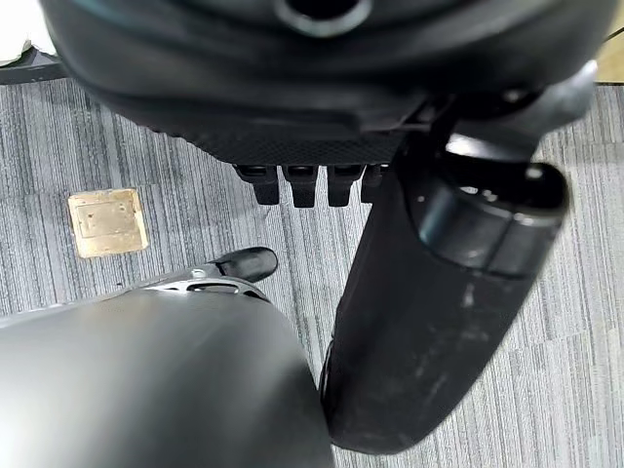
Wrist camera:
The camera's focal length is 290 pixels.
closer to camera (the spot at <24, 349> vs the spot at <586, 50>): the spot at <586, 50>
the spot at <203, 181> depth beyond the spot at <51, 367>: 0.490 m
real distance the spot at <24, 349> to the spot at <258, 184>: 0.116 m
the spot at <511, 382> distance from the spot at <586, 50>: 0.903 m
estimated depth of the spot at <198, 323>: 0.107 m
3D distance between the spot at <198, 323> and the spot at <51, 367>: 0.061 m
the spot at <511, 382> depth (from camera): 0.746 m
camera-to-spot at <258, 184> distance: 0.143 m
